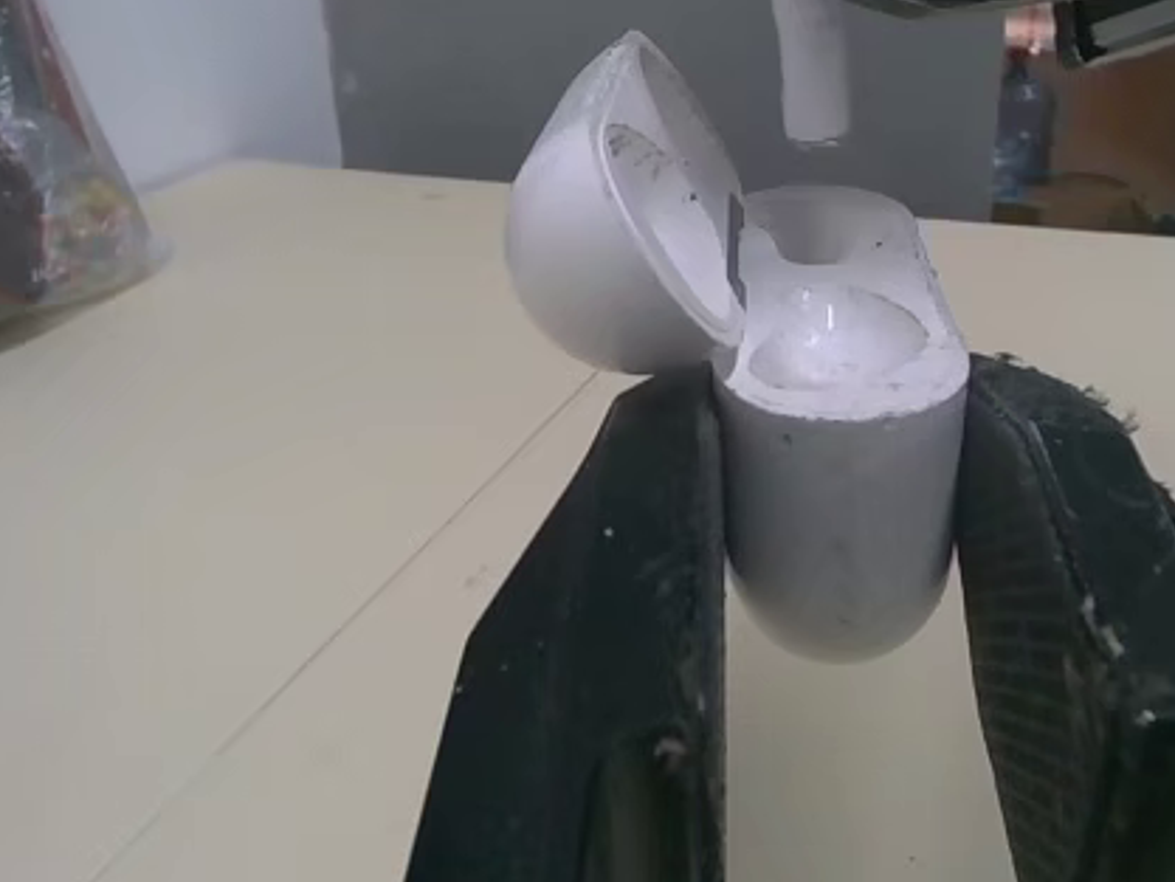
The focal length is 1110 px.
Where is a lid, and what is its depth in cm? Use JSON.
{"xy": [624, 212], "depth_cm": 8.6}
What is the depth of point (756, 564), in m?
0.089
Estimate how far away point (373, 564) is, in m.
0.330
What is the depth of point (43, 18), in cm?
50.8
